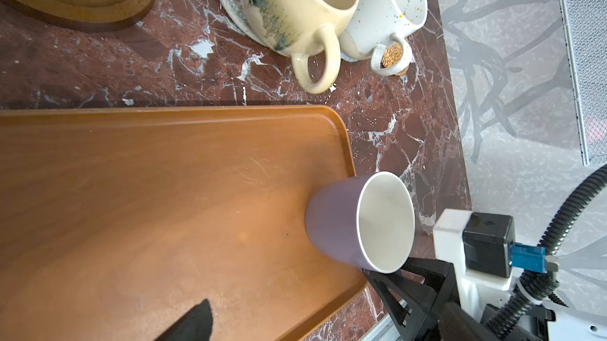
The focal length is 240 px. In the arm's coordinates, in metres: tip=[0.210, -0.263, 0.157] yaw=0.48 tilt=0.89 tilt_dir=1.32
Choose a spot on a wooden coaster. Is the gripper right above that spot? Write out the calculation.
Wooden coaster: at (109, 9)
Where the gripper would land: (215, 267)
Error right in the picture: about -0.085 m
Error up in the picture: about 0.176 m
Picture right, in the arm's axes = (cos(yaw), sin(yaw)) = (cos(0.48), sin(0.48)) = (0.887, 0.462)
Picture up, in the arm's axes = (-sin(yaw), cos(yaw)) = (-0.462, 0.887)
Move = error right * picture right + error up * picture up = -0.085 * (0.887, 0.462) + 0.176 * (-0.462, 0.887) = (-0.157, 0.117) m
New position = tip + move = (0.210, -0.263) + (-0.157, 0.117) = (0.053, -0.146) m
Length of the move = sqrt((-0.157)^2 + 0.117^2) = 0.196 m
Lined up (within 0.02 m)? 0.196 >= 0.02, so no
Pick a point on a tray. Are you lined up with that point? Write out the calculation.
Tray: at (146, 208)
Where the gripper would land: (215, 267)
Error right in the picture: about -0.052 m
Error up in the picture: about 0.046 m
Picture right, in the arm's axes = (cos(yaw), sin(yaw)) = (cos(0.48), sin(0.48)) = (0.887, 0.462)
Picture up, in the arm's axes = (-sin(yaw), cos(yaw)) = (-0.462, 0.887)
Move = error right * picture right + error up * picture up = -0.052 * (0.887, 0.462) + 0.046 * (-0.462, 0.887) = (-0.067, 0.017) m
New position = tip + move = (0.210, -0.263) + (-0.067, 0.017) = (0.143, -0.246) m
Length of the move = sqrt((-0.067)^2 + 0.017^2) = 0.069 m
Lined up (within 0.02 m)? 0.069 >= 0.02, so no
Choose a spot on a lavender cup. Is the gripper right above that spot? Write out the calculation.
Lavender cup: at (348, 203)
Where the gripper would land: (215, 267)
Error right in the picture: about 0.088 m
Error up in the picture: about 0.051 m
Picture right, in the arm's axes = (cos(yaw), sin(yaw)) = (cos(0.48), sin(0.48)) = (0.887, 0.462)
Picture up, in the arm's axes = (-sin(yaw), cos(yaw)) = (-0.462, 0.887)
Move = error right * picture right + error up * picture up = 0.088 * (0.887, 0.462) + 0.051 * (-0.462, 0.887) = (0.054, 0.086) m
New position = tip + move = (0.210, -0.263) + (0.054, 0.086) = (0.264, -0.177) m
Length of the move = sqrt(0.054^2 + 0.086^2) = 0.102 m
Lined up (within 0.02 m)? 0.102 >= 0.02, so no
